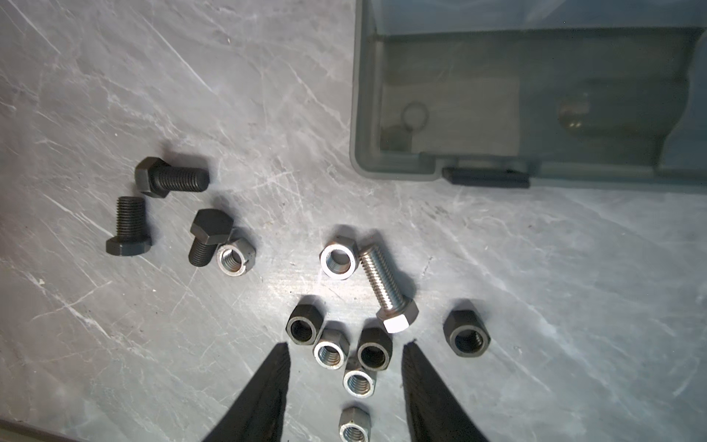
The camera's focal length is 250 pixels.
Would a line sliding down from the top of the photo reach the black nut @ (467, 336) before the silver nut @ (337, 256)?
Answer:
No.
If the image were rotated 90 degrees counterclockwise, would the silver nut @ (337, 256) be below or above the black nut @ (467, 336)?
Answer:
Below.
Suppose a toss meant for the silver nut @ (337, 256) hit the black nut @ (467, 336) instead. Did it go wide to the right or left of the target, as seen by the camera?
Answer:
Right.
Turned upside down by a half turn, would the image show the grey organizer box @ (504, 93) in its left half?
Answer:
Yes.
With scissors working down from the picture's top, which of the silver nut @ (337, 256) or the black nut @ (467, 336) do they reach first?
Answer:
The silver nut.
